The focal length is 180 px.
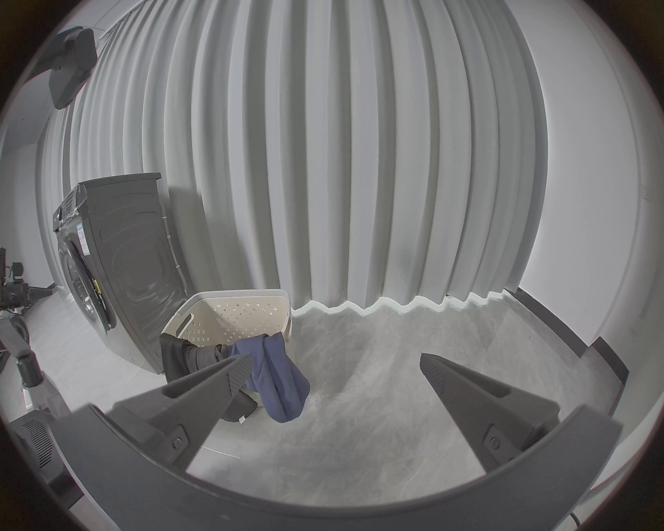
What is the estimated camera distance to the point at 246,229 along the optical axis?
2.637 ft

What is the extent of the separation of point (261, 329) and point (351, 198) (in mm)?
680

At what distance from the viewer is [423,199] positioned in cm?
74.2

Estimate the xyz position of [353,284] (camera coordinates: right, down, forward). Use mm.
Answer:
(115, 103, 967)

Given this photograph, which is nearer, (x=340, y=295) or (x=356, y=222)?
(x=356, y=222)

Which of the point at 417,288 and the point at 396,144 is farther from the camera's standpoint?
the point at 417,288

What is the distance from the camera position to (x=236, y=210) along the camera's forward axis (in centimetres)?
81.2

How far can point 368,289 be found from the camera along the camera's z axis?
0.933 metres

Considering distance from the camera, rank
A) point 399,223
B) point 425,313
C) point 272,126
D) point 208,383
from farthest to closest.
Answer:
point 425,313 > point 399,223 > point 272,126 > point 208,383

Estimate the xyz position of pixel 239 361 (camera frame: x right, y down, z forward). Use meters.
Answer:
(-0.053, 0.055, 0.089)

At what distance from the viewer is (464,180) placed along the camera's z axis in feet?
2.258

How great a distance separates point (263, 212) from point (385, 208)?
22.48 inches

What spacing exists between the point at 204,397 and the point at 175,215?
1.041 m

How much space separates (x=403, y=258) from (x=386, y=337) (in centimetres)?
40.4

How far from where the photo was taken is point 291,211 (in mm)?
778

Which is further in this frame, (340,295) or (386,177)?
(340,295)

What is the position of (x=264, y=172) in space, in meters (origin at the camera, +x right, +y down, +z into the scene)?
(-0.311, -0.428, 0.747)

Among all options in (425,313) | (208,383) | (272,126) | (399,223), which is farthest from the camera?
(425,313)

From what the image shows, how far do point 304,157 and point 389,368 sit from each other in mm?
979

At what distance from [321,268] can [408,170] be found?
2.064ft

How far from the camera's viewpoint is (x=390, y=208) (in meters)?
0.817

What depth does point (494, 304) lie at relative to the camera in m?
0.976

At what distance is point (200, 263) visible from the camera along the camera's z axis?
0.875 metres
